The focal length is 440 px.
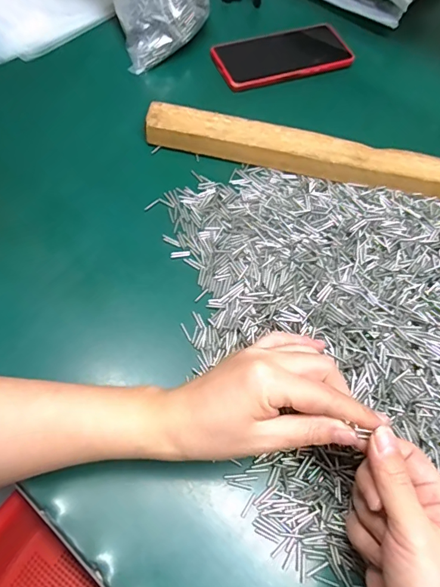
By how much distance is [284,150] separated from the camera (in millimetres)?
441

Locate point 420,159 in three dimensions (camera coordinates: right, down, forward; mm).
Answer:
(201, -135, 446)

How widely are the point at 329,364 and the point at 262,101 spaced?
1.174 feet

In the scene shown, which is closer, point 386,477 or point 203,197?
point 386,477

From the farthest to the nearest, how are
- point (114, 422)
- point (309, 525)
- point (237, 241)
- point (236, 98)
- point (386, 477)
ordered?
1. point (236, 98)
2. point (237, 241)
3. point (309, 525)
4. point (114, 422)
5. point (386, 477)

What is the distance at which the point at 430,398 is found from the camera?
334 millimetres

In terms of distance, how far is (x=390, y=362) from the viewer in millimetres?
348

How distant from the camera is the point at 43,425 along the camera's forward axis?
27.0 cm

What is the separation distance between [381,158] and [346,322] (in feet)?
0.606

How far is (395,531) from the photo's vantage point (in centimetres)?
23.6

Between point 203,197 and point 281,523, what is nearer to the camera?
point 281,523

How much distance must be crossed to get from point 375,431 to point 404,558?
6.4 centimetres

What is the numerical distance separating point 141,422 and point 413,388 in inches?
8.13

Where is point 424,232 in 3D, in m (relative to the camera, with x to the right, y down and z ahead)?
(0.189, -0.056, 0.411)

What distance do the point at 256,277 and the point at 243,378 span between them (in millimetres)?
145

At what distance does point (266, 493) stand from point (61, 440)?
14.6cm

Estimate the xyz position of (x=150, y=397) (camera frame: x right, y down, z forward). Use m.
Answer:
(-0.044, 0.066, 0.283)

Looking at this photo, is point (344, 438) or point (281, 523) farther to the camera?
point (281, 523)

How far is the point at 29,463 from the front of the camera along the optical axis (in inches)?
10.89

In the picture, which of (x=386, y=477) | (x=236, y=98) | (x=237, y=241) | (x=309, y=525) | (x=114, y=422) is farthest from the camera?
(x=236, y=98)

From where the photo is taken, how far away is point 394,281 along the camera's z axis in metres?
0.397

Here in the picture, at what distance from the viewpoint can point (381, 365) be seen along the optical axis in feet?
1.143

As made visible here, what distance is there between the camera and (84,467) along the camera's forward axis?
313 millimetres
